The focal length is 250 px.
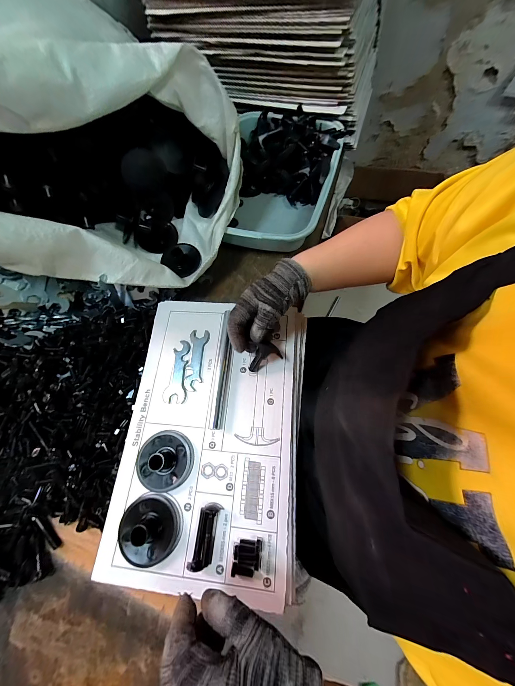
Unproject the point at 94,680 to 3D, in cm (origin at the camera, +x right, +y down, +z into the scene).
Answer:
(-18.6, 38.5, 28.0)

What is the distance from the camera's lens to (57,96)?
272 millimetres

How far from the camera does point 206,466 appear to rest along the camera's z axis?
320 millimetres

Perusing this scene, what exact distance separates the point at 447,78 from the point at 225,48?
90.9cm

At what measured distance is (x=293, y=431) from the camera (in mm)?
331

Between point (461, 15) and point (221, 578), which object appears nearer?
point (221, 578)

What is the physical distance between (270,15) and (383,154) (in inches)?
36.72

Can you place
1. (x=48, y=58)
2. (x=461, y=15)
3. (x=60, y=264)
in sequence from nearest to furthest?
1. (x=48, y=58)
2. (x=60, y=264)
3. (x=461, y=15)

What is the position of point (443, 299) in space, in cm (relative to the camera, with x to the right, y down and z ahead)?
(13.8, -3.3, 18.2)

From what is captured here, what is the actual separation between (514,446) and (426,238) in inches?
8.58

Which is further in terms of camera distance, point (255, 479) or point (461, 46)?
point (461, 46)

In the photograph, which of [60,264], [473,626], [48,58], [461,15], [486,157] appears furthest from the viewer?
[486,157]

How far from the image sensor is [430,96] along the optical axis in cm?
90.9

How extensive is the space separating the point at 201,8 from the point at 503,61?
3.326 ft

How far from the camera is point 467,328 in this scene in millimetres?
158

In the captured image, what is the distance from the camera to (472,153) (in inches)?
40.54

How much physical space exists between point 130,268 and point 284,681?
0.459 metres

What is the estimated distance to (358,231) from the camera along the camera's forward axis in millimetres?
324

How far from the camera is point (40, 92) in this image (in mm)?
264

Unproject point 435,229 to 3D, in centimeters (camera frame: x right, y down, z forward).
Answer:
(17.3, -11.0, 23.9)

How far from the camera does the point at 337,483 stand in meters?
0.217

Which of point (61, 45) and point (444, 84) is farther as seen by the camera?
point (444, 84)

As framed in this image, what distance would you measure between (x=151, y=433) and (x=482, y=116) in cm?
149.3
